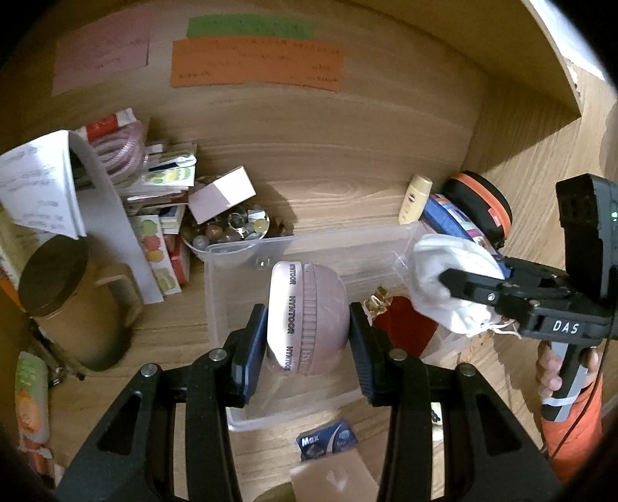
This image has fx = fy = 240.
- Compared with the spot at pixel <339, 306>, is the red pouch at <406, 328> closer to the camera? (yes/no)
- No
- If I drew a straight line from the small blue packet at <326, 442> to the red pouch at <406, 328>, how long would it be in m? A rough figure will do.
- ~0.14 metres
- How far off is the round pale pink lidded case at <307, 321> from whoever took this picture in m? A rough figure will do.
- ~0.09 metres
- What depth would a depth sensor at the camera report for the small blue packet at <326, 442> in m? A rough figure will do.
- ~0.15 metres
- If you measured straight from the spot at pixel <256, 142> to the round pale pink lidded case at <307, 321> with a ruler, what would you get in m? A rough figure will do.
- ~0.25 metres
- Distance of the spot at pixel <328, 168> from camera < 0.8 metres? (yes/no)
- Yes
